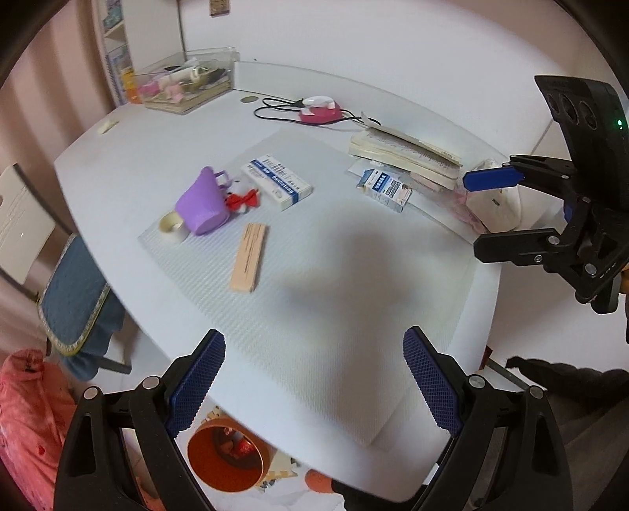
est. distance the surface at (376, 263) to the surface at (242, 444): 77.6 centimetres
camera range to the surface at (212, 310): 26.5 centimetres
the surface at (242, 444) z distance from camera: 65.5 centimetres
